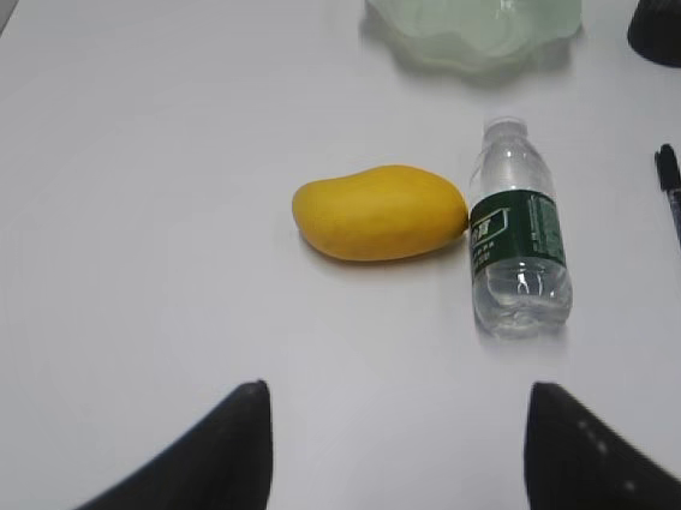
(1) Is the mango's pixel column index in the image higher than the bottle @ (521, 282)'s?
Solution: no
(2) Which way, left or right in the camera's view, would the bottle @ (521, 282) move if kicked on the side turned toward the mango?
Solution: right
